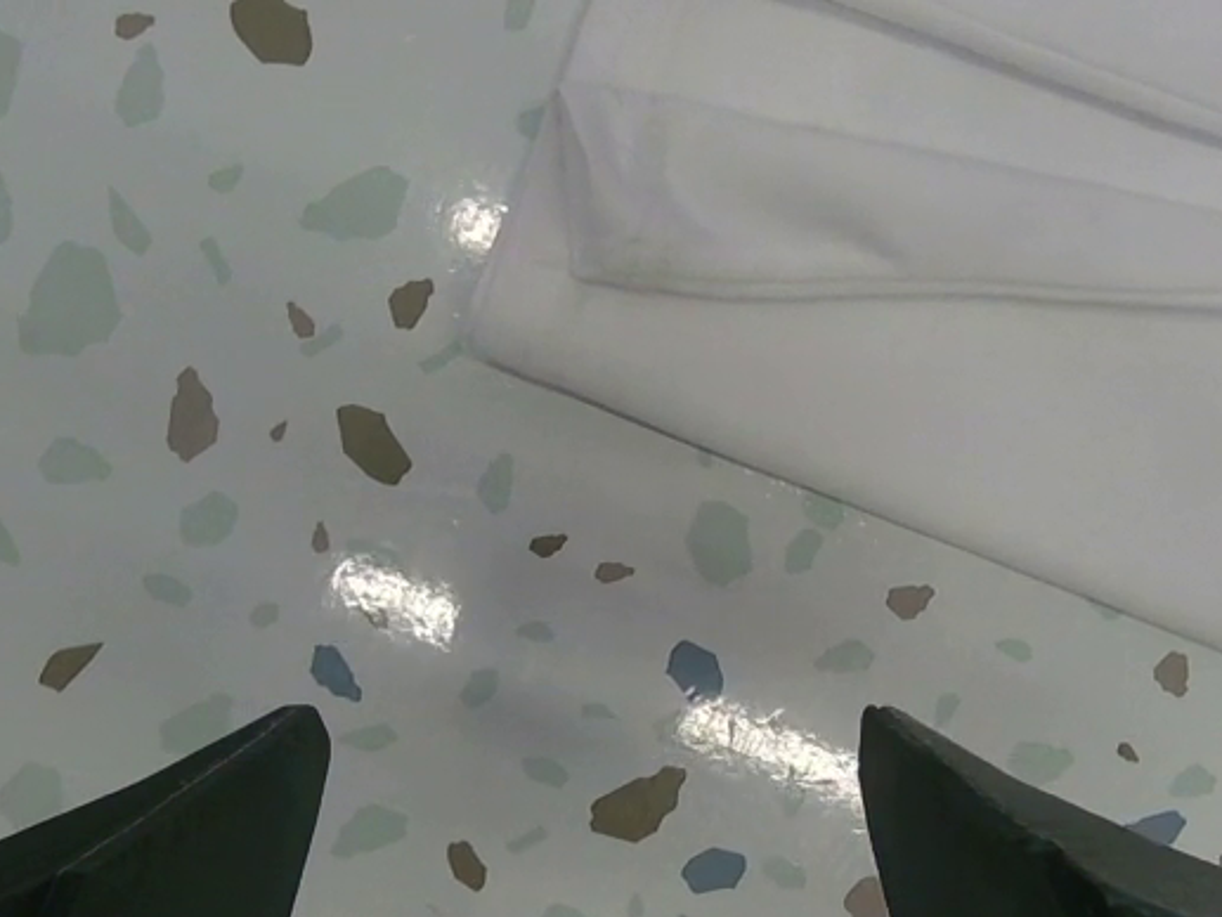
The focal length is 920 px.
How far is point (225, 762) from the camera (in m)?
0.113
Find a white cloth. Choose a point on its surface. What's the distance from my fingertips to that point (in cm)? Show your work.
Where the fingertips would meet: at (588, 727), depth ≈ 14.8 cm
White cloth: at (774, 199), depth ≈ 20.2 cm
Forward = object depth − fingertip depth = 20.2 − 14.8 = 5.4 cm
Right of the fingertips ≈ 3.8 cm
Down from the fingertips ≈ -10.7 cm
Straight-line distance = √(forward² + right² + down²) = √(5.4² + 3.8² + (-10.7)²) = 12.6 cm
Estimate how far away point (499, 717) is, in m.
0.222
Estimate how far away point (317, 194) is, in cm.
20.3
